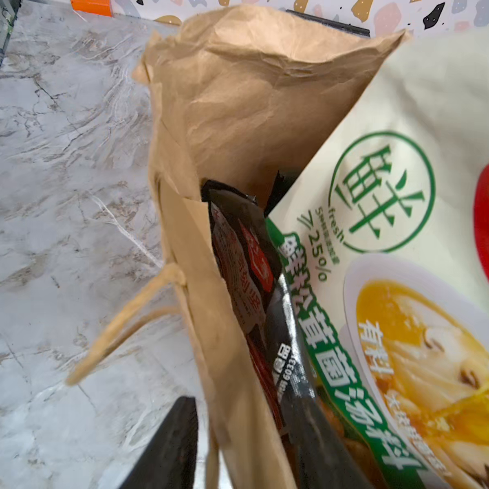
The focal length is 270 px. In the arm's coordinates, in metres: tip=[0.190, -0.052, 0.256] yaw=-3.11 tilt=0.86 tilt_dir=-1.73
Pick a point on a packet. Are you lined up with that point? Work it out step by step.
Packet: pixel (457, 230)
Spot straight below the gripper: (203, 380)
Error right in the picture ≈ 0.056 m
Error up in the picture ≈ 0.048 m
Picture right, in the arm's axes = (cos(yaw), sin(yaw)) = (cos(-3.11), sin(-3.11)) = (-1.000, -0.032)
Picture up, in the arm's axes = (-sin(yaw), cos(yaw)) = (0.032, -1.000)
Move = error right × picture right + error up × picture up = 0.056 × (-1.000, -0.032) + 0.048 × (0.032, -1.000) = (-0.054, -0.050) m
Target = tip + move = (0.190, -0.052) + (-0.054, -0.050) = (0.136, -0.102) m
Length of the move = √((-0.054)² + (-0.050)²) = 0.074 m
Lined up (within 0.02 m)? 0.074 ≥ 0.02, so no
